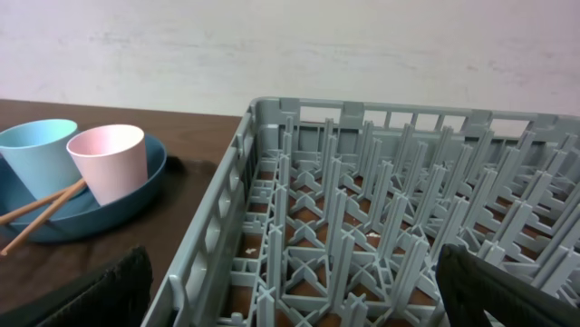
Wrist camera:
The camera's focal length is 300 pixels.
<question>Not the length, the width: how wide is the cup at (95, 146)?</question>
<answer>7.3 cm.</answer>
<question>Kindly provide the distance between the cup at (95, 146) and the blue plate at (83, 218).</question>
<answer>9.7 cm.</answer>
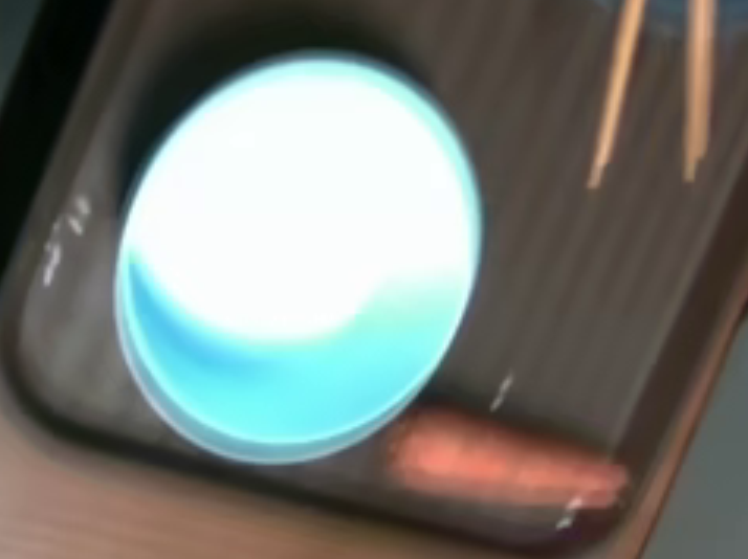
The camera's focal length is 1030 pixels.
<question>Not the length, the width: how wide is the blue plate at (303, 215)?</question>
<answer>11.4 cm.</answer>
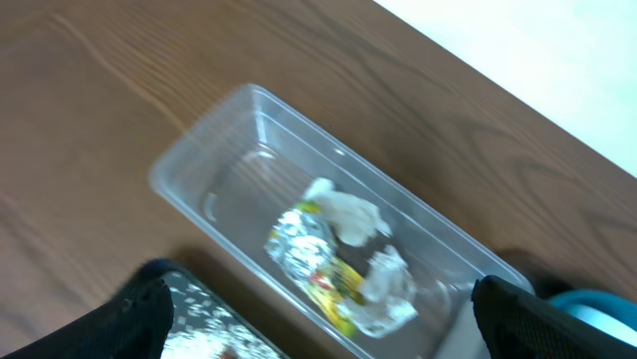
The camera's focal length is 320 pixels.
<question>Not the length, the width: how wide is the crinkled foil wrapper at (302, 243)?</question>
<answer>6.6 cm.</answer>
